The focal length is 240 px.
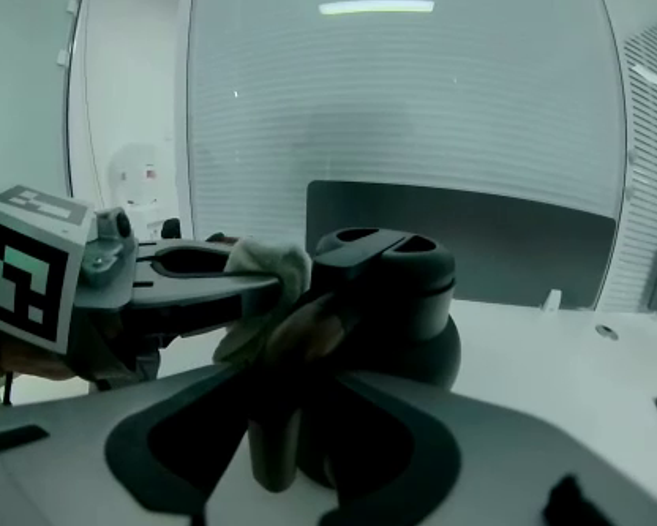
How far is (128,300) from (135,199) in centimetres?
164.8

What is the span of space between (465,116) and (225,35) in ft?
2.090

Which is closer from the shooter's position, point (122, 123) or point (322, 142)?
point (322, 142)

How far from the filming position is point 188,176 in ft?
1.944

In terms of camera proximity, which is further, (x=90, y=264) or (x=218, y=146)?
(x=218, y=146)

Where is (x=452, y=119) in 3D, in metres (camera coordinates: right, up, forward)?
(0.280, 0.301, 0.453)

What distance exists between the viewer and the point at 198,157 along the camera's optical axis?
576 millimetres

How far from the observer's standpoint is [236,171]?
574 millimetres

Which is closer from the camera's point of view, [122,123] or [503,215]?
[503,215]

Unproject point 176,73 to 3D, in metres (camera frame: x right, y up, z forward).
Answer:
(-0.419, 0.555, 0.479)

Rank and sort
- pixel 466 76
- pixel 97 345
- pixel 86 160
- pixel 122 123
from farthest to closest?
pixel 122 123, pixel 86 160, pixel 466 76, pixel 97 345

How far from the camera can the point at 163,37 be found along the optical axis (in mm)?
979

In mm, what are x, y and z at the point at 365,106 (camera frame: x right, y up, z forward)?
(94, 344, 477)

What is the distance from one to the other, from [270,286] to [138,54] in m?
1.942

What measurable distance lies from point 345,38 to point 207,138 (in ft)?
1.436

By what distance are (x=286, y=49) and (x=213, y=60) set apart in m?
0.214

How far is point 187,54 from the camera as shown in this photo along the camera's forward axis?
0.459m

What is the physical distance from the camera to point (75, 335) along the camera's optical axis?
0.300 feet

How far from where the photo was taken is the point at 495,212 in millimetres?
475

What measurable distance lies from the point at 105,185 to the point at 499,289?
1970mm

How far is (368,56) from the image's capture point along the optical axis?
0.434 meters

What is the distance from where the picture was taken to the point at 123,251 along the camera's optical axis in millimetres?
130

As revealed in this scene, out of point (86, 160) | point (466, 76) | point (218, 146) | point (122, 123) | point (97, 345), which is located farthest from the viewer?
point (122, 123)
